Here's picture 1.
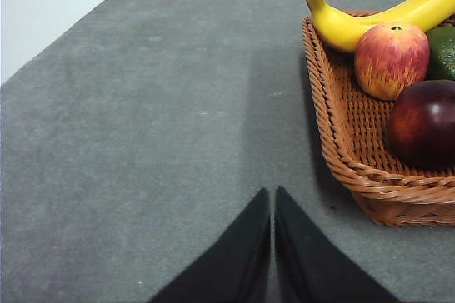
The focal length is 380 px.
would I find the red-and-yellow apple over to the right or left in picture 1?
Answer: right
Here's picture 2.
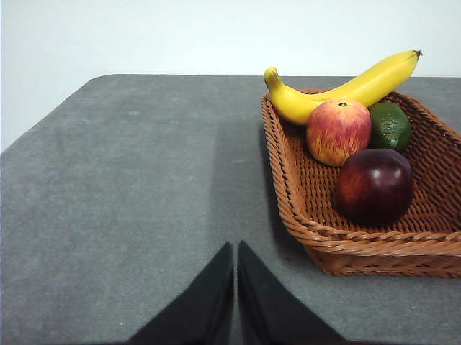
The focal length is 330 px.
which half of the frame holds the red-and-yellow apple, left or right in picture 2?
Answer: right
